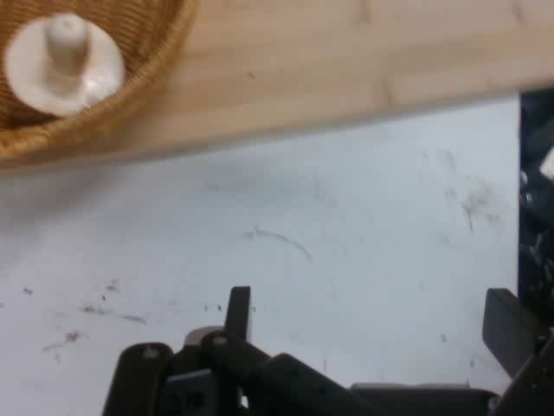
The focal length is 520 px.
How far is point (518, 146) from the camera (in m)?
0.408
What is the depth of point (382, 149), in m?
0.405
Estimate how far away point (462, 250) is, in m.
0.389
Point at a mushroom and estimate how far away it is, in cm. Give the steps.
Location: (64, 64)
Edge pixels: (11, 88), (111, 38)
Size in the image = √((111 - 11)² + (88 - 38)²) = 112 px
Real size ≈ 7.5 cm
Depth = focal length × real size / size in the image = 520 × 7.5 / 112 = 34.8 cm
